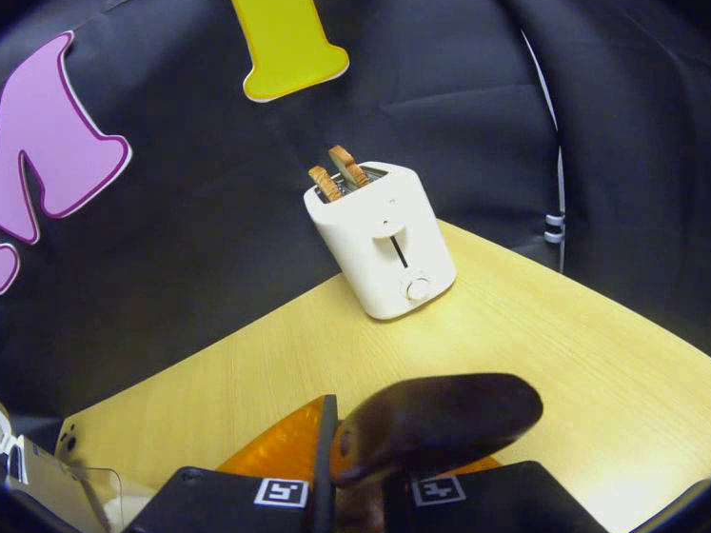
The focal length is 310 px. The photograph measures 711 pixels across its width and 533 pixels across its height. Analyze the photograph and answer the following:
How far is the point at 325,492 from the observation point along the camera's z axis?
0.210 feet

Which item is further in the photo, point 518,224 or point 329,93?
point 518,224

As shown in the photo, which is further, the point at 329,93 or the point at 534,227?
the point at 534,227

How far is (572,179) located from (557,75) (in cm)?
19.2

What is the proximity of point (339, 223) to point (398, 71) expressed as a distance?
11.50 inches

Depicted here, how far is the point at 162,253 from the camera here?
360 mm

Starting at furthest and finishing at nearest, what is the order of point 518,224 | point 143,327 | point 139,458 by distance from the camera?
1. point 518,224
2. point 143,327
3. point 139,458

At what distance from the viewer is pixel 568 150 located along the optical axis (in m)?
0.36

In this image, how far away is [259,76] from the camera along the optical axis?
0.30 m

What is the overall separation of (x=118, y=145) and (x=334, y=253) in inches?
11.84

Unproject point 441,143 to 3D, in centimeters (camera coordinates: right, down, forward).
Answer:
(13.0, -21.0, 41.4)

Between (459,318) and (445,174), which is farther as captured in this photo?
(445,174)

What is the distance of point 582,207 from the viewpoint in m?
0.39

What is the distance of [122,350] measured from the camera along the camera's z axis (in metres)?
0.40

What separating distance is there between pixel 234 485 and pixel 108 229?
0.40 m

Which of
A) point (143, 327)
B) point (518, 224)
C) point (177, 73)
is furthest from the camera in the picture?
point (518, 224)

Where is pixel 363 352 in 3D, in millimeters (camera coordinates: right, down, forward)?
(9, 108, 326)

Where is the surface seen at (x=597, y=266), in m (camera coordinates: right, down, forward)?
(0.420, 0.000, 0.408)

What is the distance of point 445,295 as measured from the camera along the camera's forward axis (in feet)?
1.14

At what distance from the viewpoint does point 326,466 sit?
0.07 meters

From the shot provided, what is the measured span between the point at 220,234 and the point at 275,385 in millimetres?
239

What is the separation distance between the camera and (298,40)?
0.954 ft

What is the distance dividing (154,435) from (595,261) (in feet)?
2.55
